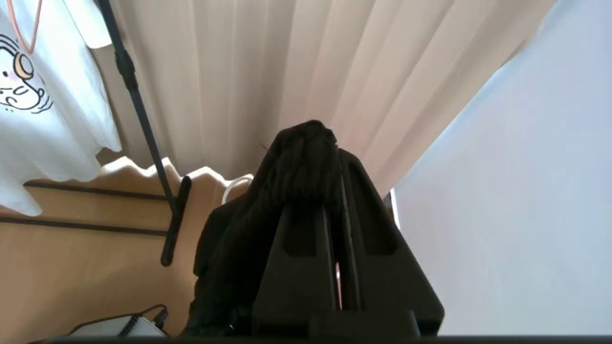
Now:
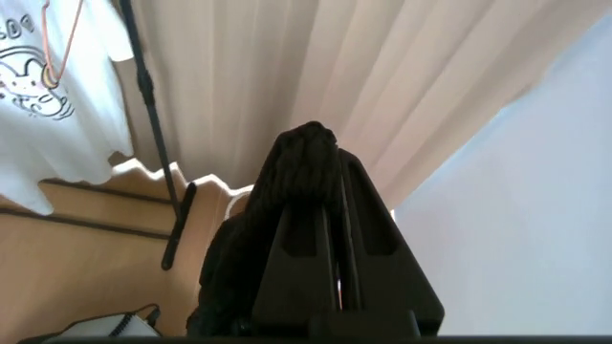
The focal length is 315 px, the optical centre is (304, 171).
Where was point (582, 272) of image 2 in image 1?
[593, 225]
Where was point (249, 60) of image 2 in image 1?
[233, 37]
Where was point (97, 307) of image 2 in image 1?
[97, 309]
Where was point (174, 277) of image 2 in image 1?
[177, 275]
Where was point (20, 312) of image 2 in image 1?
[17, 321]
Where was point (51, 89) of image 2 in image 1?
[25, 80]
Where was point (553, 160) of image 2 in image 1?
[554, 115]
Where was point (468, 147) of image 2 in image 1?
[464, 115]
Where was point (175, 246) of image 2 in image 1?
[173, 241]
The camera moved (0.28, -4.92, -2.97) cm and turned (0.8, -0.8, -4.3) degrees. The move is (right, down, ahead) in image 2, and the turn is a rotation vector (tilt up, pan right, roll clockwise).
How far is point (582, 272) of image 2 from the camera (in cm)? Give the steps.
Same point in image 1: (593, 225)
Lens distortion: small
With the camera's turn undone = (593, 225) rotated by (-0.8, 0.8, 4.3) degrees = (597, 252)
Disparity in y = 252 - 272 = -20 px
Pixels from centre = 252 - 171 = 81 px
Depth = (focal length × move down - pixels from centre × move ahead) / disparity = (315 × (-4.92) - 81 × (-2.97)) / (-20) = (-1549.8 - (-240.57)) / (-20) = -1309.23 / (-20) = 65.5 cm
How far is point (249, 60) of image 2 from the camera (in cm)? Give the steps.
Same point in image 1: (233, 37)
Lens distortion: small
With the camera's turn undone = (233, 37) rotated by (-0.8, 0.8, 4.3) degrees = (248, 38)
Disparity in y = 38 - 60 = -22 px
Pixels from centre = 38 - 171 = -133 px
Depth = (focal length × move down - pixels from centre × move ahead) / disparity = (315 × (-4.92) - (-133) × (-2.97)) / (-22) = (-1549.8 - 395.01) / (-22) = -1944.81 / (-22) = 88.4 cm
